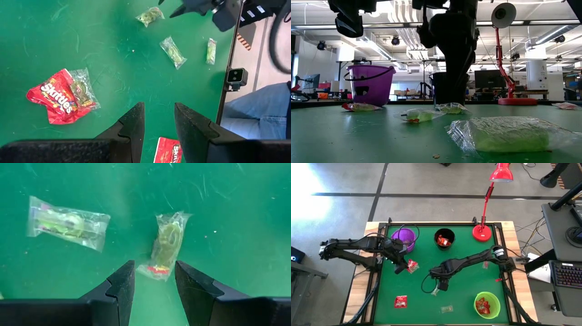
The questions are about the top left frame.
Robot, how far forward along the tool axis is the red packet at pixel (x=57, y=97) from your fingertips?
=> 4.3 inches
Tell me the sideways offset of the red packet at pixel (x=57, y=97) relative to the end effector.
=> Left 5.9 inches
